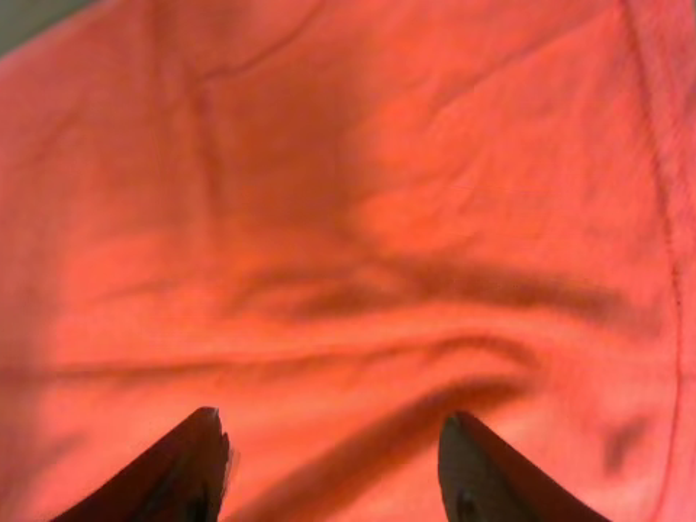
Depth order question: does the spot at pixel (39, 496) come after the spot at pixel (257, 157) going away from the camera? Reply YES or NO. YES.
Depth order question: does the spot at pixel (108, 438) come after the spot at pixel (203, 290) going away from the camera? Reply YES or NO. YES.
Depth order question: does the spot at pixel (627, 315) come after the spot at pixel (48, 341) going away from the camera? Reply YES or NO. NO.
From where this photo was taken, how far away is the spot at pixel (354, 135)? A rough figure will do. 16 cm.
